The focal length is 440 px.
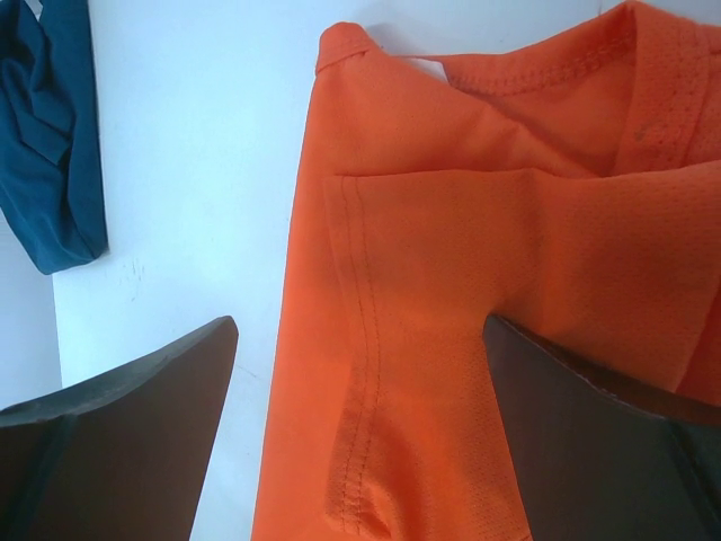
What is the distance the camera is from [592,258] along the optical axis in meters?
0.116

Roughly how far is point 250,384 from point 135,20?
10.16 inches

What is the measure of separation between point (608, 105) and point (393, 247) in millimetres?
77

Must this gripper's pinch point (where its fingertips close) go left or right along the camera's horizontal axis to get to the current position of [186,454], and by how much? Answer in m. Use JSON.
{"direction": "left", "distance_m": 0.042}

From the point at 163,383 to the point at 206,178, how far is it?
0.189 m

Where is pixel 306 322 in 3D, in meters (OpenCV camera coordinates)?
(-0.024, 0.020, 0.189)

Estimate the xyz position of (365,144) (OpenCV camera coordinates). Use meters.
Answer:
(0.001, -0.048, 0.160)

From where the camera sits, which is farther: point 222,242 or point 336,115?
point 222,242

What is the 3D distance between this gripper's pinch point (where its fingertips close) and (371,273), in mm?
24

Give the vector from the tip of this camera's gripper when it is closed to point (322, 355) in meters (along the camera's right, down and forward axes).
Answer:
(-0.015, 0.016, 0.038)

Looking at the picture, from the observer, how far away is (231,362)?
0.476 ft

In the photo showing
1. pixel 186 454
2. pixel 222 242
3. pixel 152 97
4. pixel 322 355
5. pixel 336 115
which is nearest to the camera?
pixel 186 454

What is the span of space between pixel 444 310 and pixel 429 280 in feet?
0.037

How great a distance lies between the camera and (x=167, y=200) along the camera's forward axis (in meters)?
0.301

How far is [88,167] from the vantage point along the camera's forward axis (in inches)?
14.95

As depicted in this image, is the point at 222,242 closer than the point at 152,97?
Yes

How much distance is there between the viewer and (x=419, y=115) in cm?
14.7

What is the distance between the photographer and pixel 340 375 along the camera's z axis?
0.182 m

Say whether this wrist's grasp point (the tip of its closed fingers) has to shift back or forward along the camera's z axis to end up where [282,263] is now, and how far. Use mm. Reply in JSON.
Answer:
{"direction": "forward", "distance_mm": 72}

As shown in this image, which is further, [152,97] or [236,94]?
[152,97]

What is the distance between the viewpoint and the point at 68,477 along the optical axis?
0.066 m

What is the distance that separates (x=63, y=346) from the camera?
1.860ft

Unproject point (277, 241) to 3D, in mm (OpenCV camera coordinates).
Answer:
(-42, -17, 221)

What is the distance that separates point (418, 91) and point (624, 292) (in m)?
0.089

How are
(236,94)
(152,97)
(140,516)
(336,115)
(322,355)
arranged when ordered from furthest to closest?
(152,97) → (236,94) → (322,355) → (336,115) → (140,516)

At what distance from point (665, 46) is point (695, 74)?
0.010 m

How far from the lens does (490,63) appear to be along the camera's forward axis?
0.452 feet
